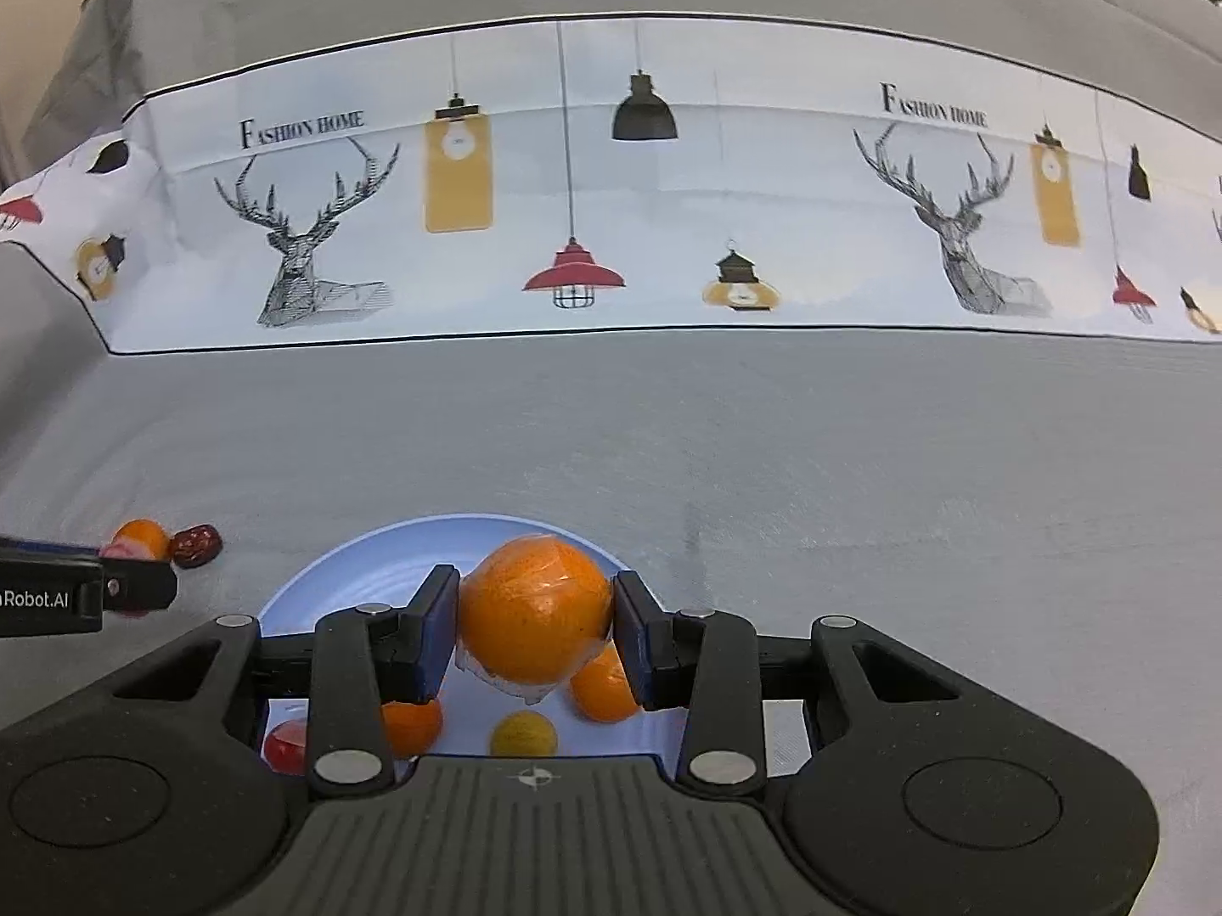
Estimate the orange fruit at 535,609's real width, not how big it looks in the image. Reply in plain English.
The breadth of the orange fruit at 535,609 is about 3.3 centimetres.
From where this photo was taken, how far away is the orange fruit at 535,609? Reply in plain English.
The photo places the orange fruit at 535,609 at a depth of 12.8 centimetres.
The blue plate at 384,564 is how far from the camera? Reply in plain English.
The range from the camera to the blue plate at 384,564 is 30.6 centimetres.
